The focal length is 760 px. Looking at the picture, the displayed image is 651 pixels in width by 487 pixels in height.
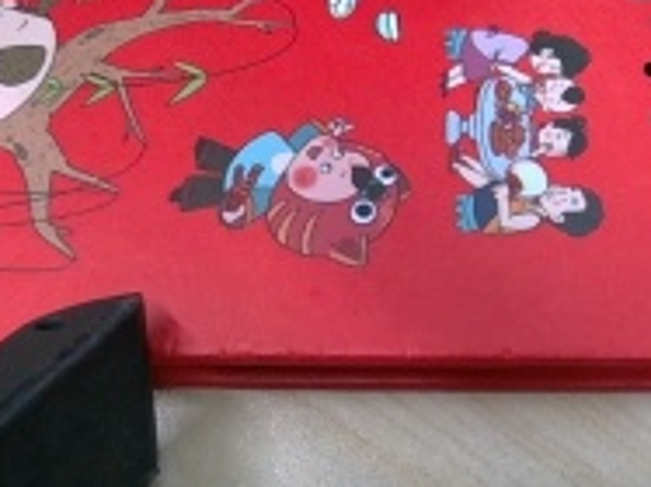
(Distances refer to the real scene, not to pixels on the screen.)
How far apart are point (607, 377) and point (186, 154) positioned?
0.196ft

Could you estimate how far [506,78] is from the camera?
100 mm

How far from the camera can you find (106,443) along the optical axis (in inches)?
2.98

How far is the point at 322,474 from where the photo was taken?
95 millimetres

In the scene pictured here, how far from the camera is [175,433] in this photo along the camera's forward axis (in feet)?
0.32

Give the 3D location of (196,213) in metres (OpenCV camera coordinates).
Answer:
(-0.015, -0.004, 0.097)

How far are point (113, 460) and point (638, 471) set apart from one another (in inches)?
2.39

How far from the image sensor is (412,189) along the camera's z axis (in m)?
0.09

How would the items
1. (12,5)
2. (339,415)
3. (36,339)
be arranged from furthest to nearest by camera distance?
1. (12,5)
2. (339,415)
3. (36,339)

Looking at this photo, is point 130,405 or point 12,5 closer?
point 130,405

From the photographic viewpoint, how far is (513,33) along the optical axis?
103 mm

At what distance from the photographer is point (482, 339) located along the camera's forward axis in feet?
0.27

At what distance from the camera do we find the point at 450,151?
0.10 m

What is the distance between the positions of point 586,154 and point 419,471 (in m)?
0.04

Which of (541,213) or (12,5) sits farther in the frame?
(12,5)

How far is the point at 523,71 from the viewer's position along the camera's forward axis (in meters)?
0.10

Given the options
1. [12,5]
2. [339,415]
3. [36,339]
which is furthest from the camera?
[12,5]

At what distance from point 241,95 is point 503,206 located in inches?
1.51

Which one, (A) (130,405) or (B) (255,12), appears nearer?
(A) (130,405)

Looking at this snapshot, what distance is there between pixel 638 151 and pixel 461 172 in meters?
0.02

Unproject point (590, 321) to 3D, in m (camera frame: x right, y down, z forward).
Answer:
(0.030, 0.009, 0.083)

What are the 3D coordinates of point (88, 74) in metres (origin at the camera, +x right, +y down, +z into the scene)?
(-0.032, -0.023, 0.110)

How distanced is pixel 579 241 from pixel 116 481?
5.7 cm
